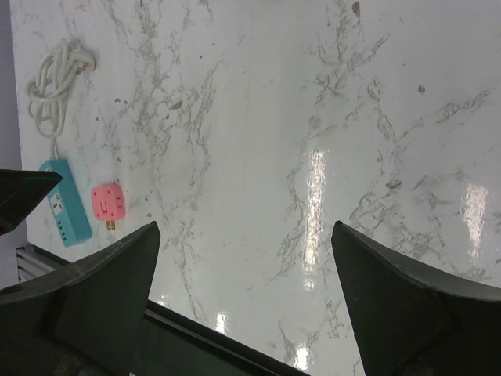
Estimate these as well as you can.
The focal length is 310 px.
Would the pink plug remain out ahead of the end effector after it moves 9.7 centimetres forward? (yes/no)

yes

lateral delta fingertips to the pink plug
Round it. Use a full sentence.

Centering the tool tip on the pink plug calls for a sideways translation of 22 centimetres to the left.

